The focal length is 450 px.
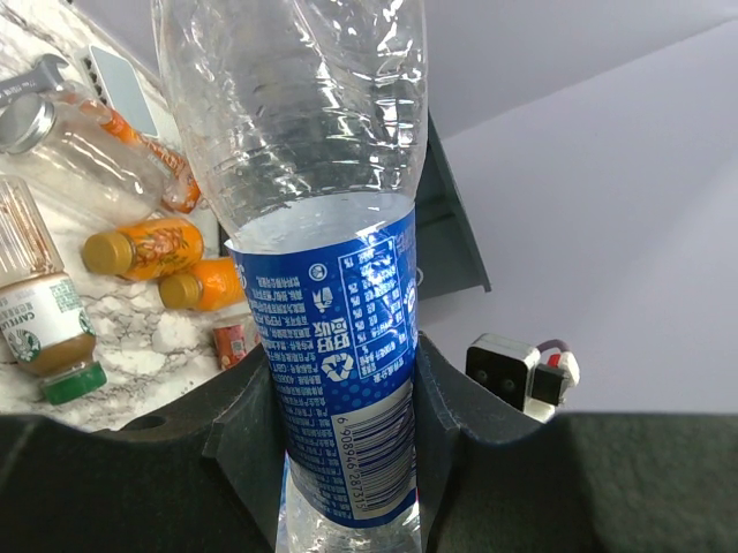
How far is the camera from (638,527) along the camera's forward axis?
0.097 feet

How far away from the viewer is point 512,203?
2.838 ft

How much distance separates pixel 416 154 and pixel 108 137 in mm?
416

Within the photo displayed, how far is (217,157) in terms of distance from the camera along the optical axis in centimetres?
10.1

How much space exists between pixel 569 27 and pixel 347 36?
32.55 inches

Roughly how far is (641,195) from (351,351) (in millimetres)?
849

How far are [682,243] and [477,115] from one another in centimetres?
44.0

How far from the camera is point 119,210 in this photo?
1.474 feet

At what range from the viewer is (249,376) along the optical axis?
10.1cm

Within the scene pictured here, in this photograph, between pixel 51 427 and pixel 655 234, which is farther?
pixel 655 234

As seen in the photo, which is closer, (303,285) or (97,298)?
(303,285)

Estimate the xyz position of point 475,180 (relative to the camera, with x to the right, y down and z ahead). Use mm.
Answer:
(206, -204, 906)

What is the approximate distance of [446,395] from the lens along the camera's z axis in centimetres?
9.0

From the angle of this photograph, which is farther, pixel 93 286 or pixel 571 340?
pixel 571 340

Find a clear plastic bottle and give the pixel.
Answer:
(329, 277)

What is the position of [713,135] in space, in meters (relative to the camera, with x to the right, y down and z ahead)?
(0.587, -0.253, 0.770)

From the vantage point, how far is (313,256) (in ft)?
0.306

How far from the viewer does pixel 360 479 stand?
0.113 m
